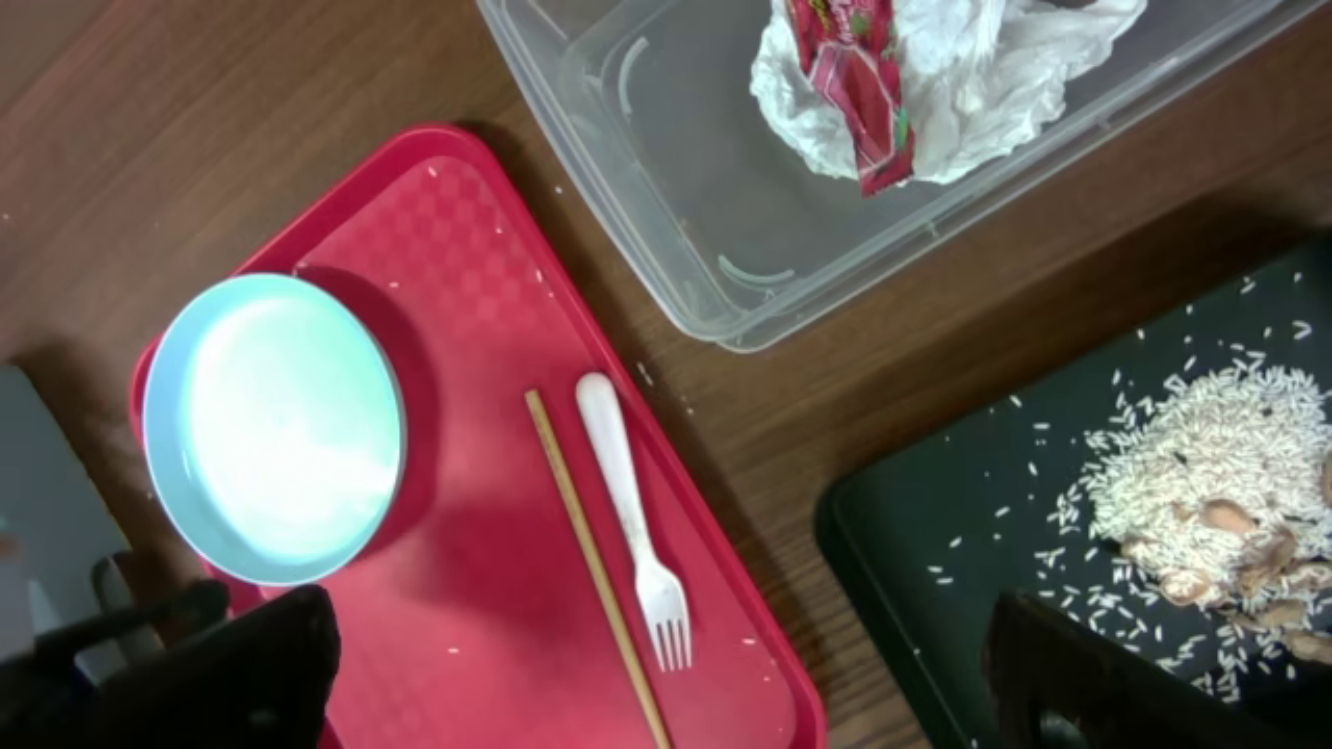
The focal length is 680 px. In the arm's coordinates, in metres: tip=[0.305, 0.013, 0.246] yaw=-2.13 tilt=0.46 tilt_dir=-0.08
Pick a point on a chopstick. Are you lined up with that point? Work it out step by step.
Chopstick: pixel (533, 396)
Spot straight below the gripper: (775, 429)
Gap right in the image: about -0.132 m
Gap up in the image: about 0.014 m
Image right, in the arm's axes = (cos(yaw), sin(yaw)) = (cos(-2.13), sin(-2.13)) = (-0.531, -0.848)
Image up, in the arm's axes = (-sin(yaw), cos(yaw)) = (0.848, -0.531)
Move = gap right * image right + gap up * image up = -0.132 * (-0.531, -0.848) + 0.014 * (0.848, -0.531) = (0.082, 0.105) m
Target = tip + move = (0.305, 0.013) + (0.082, 0.105) = (0.387, 0.118) m
Distance to move = sqrt(0.082^2 + 0.105^2) = 0.133 m
Lined up (within 0.02 m)? 0.133 >= 0.02, so no
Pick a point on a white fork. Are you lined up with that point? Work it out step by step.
White fork: pixel (658, 585)
Spot straight below the gripper: (775, 429)
Gap right in the image: about -0.059 m
Gap up in the image: about -0.084 m
Image right, in the arm's axes = (cos(yaw), sin(yaw)) = (cos(-2.13), sin(-2.13)) = (-0.531, -0.848)
Image up, in the arm's axes = (-sin(yaw), cos(yaw)) = (0.848, -0.531)
Move = gap right * image right + gap up * image up = -0.059 * (-0.531, -0.848) + (-0.084) * (0.848, -0.531) = (-0.040, 0.095) m
Target = tip + move = (0.305, 0.013) + (-0.040, 0.095) = (0.265, 0.108) m
Distance to move = sqrt((-0.040)^2 + 0.095^2) = 0.103 m
Lined up (within 0.02 m)? 0.103 >= 0.02, so no
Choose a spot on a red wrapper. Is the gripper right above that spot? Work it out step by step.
Red wrapper: pixel (858, 55)
Spot straight below the gripper: (775, 429)
Gap right in the image: about 0.036 m
Gap up in the image: about 0.168 m
Image right, in the arm's axes = (cos(yaw), sin(yaw)) = (cos(-2.13), sin(-2.13)) = (-0.531, -0.848)
Image up, in the arm's axes = (-sin(yaw), cos(yaw)) = (0.848, -0.531)
Move = gap right * image right + gap up * image up = 0.036 * (-0.531, -0.848) + 0.168 * (0.848, -0.531) = (0.123, -0.120) m
Target = tip + move = (0.305, 0.013) + (0.123, -0.120) = (0.428, -0.107) m
Distance to move = sqrt(0.123^2 + (-0.120)^2) = 0.172 m
Lined up (within 0.02 m)? 0.172 >= 0.02, so no
